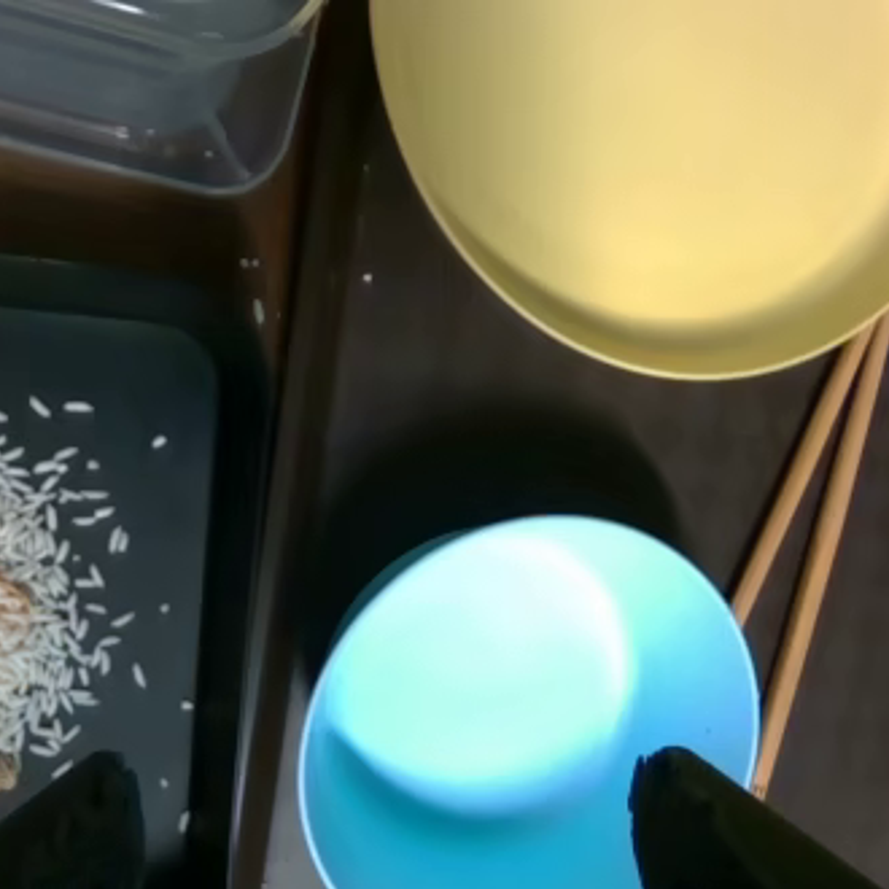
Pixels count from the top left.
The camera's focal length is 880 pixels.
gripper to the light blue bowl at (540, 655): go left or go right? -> right
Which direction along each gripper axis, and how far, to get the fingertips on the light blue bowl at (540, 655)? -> 0.048 meters to the right, then 0.087 meters down, then 0.140 meters forward
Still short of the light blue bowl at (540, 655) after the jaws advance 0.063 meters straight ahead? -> Yes
